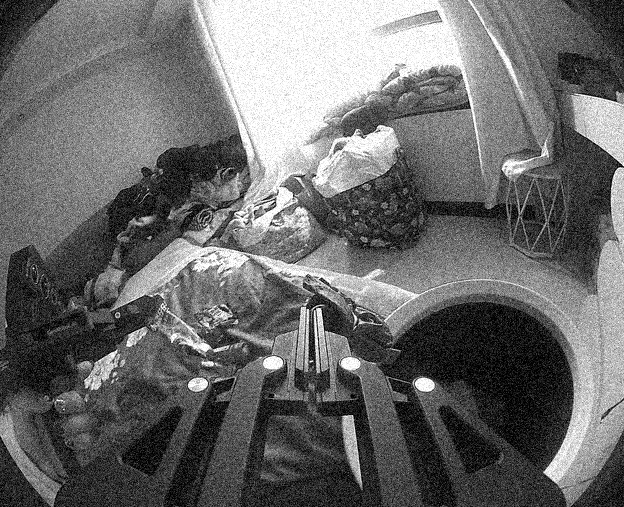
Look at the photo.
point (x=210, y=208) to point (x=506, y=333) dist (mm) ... 1874
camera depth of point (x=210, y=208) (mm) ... 1714
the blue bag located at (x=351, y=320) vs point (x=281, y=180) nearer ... blue bag located at (x=351, y=320)
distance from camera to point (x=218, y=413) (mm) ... 62
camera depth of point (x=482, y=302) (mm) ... 223
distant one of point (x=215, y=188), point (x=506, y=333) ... point (x=215, y=188)
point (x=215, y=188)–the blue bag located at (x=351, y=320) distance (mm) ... 1807
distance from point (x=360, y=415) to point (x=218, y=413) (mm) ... 46
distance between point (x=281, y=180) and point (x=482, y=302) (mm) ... 1639
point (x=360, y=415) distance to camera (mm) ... 61
